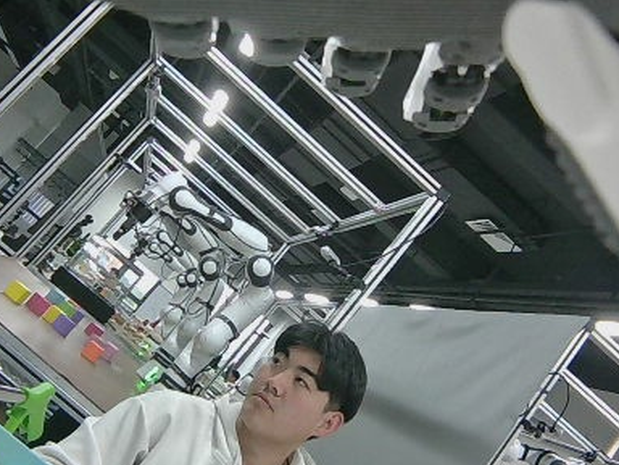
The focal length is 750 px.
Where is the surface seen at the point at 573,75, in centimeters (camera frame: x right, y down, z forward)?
(3.3, -2.0, 9.4)

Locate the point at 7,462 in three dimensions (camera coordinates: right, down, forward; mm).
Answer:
(-339, 258, 833)

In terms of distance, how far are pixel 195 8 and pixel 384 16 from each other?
0.089 feet

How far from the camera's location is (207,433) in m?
1.416

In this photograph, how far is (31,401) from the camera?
101.7cm

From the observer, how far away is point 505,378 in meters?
2.620

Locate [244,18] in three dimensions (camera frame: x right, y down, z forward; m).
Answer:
(-0.010, -0.031, 0.108)

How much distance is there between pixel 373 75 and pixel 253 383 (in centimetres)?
135.0

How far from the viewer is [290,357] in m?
1.477

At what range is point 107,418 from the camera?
138.0 cm

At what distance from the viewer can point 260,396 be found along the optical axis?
1.441 meters

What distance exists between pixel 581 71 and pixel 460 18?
0.059 ft

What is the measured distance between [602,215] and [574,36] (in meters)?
0.027

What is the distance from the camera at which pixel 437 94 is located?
20.0 centimetres

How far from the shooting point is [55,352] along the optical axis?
234.8 centimetres

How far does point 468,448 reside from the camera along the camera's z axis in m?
2.498

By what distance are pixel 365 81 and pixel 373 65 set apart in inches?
0.46
